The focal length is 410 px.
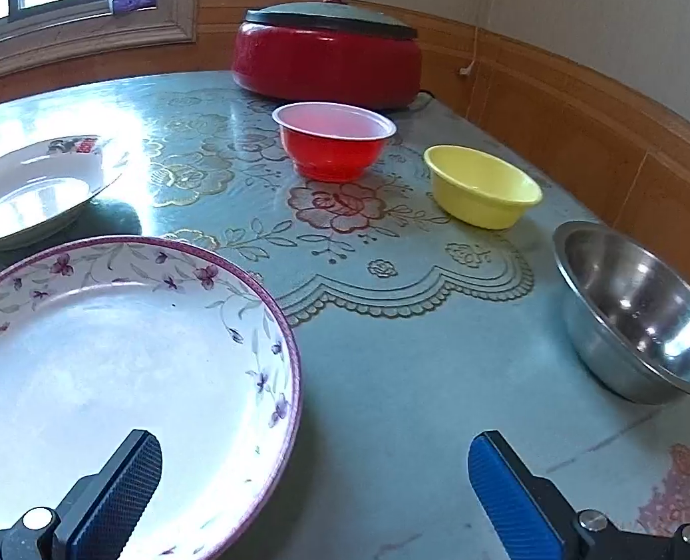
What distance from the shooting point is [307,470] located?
0.558ft

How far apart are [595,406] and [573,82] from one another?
1284mm

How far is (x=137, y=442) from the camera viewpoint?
0.093m

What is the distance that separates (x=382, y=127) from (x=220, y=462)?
35.1cm

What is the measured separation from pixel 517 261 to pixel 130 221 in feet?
1.075

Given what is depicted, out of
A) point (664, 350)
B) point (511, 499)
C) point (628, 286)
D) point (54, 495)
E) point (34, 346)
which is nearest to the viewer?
point (511, 499)

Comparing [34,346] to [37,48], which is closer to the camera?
[34,346]

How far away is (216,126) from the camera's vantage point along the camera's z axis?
0.486m

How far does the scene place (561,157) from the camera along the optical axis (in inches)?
47.04

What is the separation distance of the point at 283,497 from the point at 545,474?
0.137 metres

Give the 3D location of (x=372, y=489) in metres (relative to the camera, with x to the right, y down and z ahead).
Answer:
(0.014, 0.094, 0.168)

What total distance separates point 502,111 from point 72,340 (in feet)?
5.268

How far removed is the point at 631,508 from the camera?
0.165m

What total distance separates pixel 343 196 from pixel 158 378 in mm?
245

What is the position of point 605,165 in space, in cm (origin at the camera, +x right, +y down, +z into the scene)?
(79.8, -36.5, 103.8)

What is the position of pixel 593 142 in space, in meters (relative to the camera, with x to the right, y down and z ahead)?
(0.783, -0.444, 1.065)

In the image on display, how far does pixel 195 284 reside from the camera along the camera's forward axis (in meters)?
0.230

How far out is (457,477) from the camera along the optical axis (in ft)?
0.580

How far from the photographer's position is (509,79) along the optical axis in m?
1.355

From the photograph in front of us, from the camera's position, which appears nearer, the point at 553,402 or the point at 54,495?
the point at 54,495

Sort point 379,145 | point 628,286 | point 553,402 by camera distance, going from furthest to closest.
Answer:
point 379,145 > point 628,286 > point 553,402

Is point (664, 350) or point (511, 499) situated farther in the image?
point (664, 350)

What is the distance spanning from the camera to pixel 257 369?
193 mm
